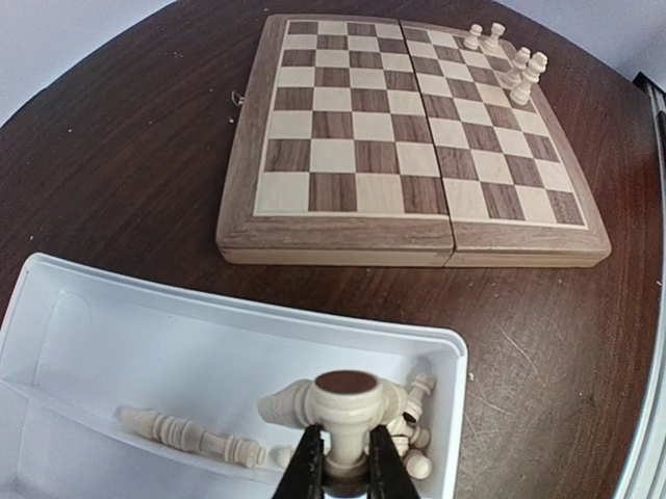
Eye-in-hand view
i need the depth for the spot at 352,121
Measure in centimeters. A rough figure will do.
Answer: 24 centimeters.
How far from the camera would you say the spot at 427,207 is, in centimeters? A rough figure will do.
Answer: 22 centimeters.
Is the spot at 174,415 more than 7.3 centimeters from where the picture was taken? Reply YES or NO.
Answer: YES.
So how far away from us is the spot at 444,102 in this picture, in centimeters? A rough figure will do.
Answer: 26 centimeters.
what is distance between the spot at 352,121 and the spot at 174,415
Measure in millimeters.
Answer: 229 millimeters.
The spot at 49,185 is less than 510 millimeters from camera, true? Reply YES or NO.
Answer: YES.
